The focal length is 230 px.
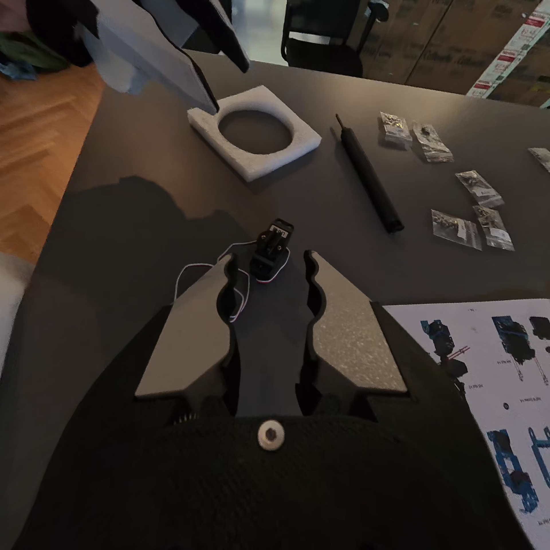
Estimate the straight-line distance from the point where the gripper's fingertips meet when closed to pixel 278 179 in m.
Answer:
0.149

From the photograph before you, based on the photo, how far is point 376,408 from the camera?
2.30 inches

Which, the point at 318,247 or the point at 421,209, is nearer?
the point at 318,247

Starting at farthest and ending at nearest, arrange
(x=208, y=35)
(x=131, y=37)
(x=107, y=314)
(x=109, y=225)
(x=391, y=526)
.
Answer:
(x=109, y=225) > (x=107, y=314) > (x=208, y=35) > (x=131, y=37) > (x=391, y=526)

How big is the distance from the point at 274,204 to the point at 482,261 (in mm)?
248

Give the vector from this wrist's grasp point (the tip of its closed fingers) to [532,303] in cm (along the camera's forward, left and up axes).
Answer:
(9.6, -28.0, -4.4)

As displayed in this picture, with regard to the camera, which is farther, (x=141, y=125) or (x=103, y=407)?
(x=141, y=125)

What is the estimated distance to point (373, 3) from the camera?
1.416m

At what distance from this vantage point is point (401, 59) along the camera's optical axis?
2.081 metres

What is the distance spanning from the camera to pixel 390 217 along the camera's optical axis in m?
0.252

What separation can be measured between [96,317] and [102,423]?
161 millimetres

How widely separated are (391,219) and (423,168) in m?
0.128

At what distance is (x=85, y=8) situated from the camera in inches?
4.36

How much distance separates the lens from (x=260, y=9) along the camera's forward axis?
169.3cm

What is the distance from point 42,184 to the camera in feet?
4.491

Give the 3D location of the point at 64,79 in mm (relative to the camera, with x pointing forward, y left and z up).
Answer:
(1759, 1602, 1493)

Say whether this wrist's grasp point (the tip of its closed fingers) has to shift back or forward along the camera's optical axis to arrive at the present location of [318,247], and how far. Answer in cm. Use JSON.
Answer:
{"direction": "forward", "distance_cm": 8.6}

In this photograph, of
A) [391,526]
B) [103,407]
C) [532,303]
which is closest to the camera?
[391,526]

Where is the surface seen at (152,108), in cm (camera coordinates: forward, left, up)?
(28.0, 14.9, 20.2)

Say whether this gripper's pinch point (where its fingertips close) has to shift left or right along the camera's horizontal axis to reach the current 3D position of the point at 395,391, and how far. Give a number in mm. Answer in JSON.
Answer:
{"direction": "right", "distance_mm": 34}

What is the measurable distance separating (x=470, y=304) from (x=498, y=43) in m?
3.213

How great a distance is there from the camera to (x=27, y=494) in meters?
0.139

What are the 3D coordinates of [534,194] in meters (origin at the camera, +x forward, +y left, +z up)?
(0.328, -0.368, 0.115)

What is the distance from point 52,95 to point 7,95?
269 millimetres

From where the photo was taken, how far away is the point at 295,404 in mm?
180

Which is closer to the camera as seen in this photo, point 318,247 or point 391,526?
point 391,526

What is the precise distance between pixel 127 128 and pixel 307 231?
236 mm
